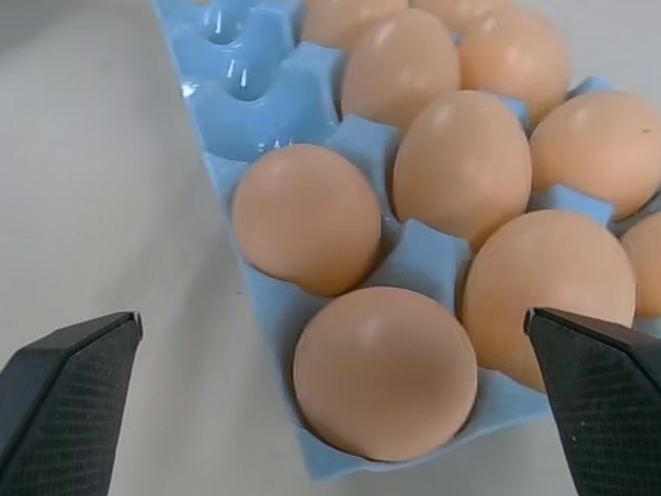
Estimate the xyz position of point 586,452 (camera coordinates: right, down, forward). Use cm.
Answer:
(3.8, 3.0, 8.3)

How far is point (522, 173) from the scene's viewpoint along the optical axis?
0.493 ft

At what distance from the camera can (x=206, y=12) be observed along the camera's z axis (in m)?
0.233

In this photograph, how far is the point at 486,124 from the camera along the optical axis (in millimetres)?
149

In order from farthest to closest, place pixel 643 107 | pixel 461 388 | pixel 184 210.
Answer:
1. pixel 184 210
2. pixel 643 107
3. pixel 461 388

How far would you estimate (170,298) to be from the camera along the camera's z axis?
0.554ft

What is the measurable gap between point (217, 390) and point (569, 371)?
0.092 m

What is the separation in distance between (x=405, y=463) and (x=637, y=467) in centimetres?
5.2

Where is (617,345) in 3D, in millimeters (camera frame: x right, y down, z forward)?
(39, 13, 78)

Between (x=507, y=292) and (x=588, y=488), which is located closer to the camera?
(x=588, y=488)

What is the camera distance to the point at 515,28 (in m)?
0.185

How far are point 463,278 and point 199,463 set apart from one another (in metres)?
0.079

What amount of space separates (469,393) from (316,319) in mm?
35

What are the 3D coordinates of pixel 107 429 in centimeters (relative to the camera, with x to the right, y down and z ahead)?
(-3.4, 2.7, 8.3)

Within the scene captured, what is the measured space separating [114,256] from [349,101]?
3.56 inches

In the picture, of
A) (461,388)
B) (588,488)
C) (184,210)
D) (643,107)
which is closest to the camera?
(588,488)

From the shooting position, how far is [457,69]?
180mm

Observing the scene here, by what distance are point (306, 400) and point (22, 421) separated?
6.5 cm

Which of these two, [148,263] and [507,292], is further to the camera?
[148,263]

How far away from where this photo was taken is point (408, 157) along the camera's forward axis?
0.155 m

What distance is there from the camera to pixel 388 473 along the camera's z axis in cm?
13.6

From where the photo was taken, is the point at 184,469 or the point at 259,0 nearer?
the point at 184,469

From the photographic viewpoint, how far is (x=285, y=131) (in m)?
0.191
